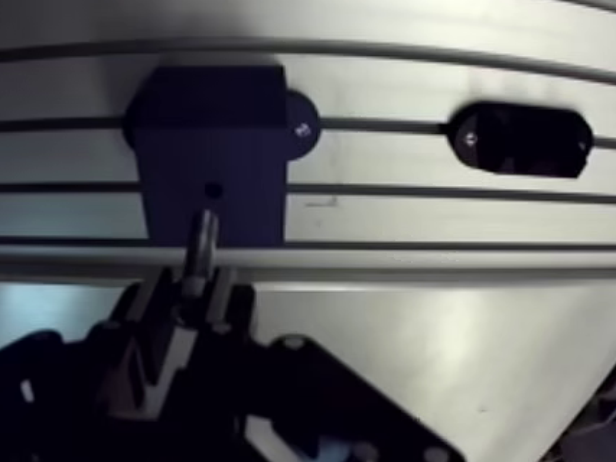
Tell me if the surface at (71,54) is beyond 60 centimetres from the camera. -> No.
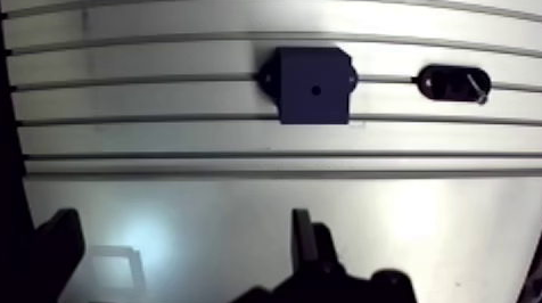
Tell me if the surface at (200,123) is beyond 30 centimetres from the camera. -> Yes.
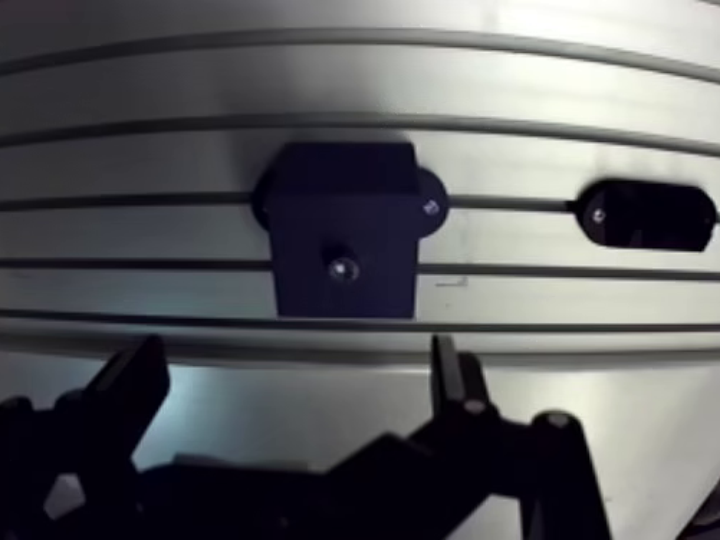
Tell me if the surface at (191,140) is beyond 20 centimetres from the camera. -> Yes.
